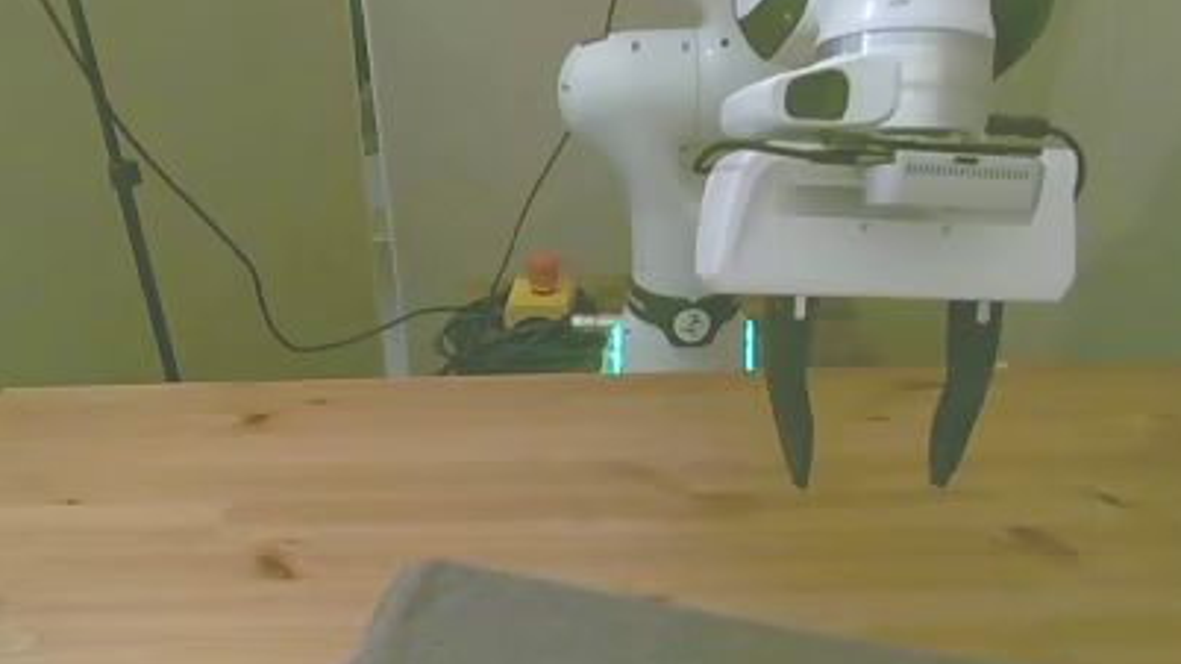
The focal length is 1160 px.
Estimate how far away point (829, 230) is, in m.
0.57
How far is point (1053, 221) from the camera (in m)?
0.59
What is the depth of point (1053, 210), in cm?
59.2
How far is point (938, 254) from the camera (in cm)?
58.5
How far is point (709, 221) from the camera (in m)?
0.58
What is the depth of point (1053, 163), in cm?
58.8
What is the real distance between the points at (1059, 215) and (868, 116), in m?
0.13
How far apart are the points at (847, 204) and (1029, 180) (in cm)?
9.8
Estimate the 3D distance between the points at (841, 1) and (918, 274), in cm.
13.9
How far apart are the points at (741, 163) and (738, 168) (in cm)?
0.3
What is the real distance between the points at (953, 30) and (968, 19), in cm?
0.9
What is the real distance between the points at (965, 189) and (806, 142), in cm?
9.4
